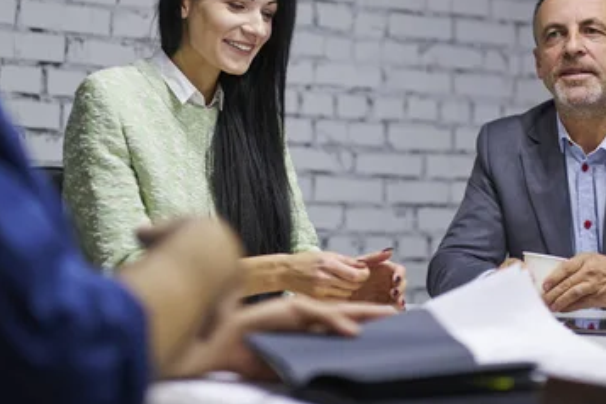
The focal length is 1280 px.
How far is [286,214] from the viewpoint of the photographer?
282 cm

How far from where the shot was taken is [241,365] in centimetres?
139

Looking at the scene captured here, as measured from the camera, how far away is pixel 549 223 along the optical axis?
3.02 meters

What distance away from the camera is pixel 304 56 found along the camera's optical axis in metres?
4.34

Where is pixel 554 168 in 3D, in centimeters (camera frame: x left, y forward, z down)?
(-61, 308, -8)

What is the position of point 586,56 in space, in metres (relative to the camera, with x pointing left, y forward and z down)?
(-0.71, 3.18, -0.36)

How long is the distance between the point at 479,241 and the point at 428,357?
6.12 ft

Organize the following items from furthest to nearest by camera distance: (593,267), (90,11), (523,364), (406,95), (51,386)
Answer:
(406,95) → (90,11) → (593,267) → (523,364) → (51,386)

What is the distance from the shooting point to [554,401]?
1.06m

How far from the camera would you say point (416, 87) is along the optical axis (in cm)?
465

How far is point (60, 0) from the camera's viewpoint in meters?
3.86

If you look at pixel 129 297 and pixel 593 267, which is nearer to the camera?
pixel 129 297

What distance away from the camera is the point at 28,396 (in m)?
0.78

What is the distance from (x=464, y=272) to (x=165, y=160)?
710 mm

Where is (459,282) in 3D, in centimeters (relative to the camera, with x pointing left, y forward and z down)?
(-34, 280, 18)

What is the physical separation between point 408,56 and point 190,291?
375cm

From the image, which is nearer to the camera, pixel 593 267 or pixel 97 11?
pixel 593 267

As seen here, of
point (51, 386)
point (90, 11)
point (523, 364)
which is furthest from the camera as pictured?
point (90, 11)

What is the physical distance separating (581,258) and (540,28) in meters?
1.12

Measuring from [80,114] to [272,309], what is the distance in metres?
1.41

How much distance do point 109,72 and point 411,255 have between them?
217 centimetres

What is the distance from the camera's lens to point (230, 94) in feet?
9.50

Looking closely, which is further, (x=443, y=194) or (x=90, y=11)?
(x=443, y=194)
